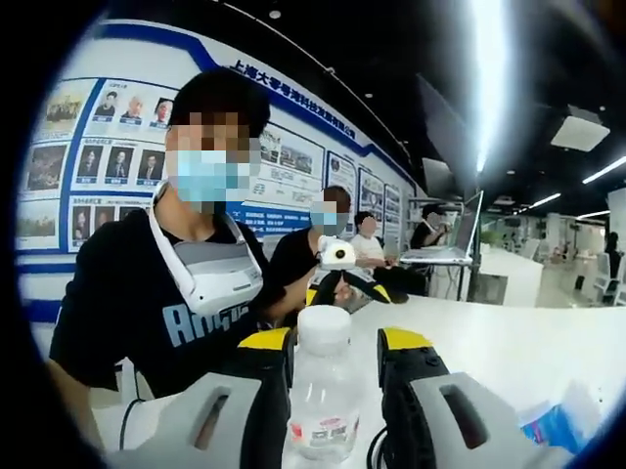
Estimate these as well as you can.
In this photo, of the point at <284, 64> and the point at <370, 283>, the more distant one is the point at <284, 64>.
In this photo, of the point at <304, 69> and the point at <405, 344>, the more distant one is the point at <304, 69>.
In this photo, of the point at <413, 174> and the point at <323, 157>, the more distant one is the point at <413, 174>.
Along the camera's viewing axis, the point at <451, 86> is 5.3 ft out.
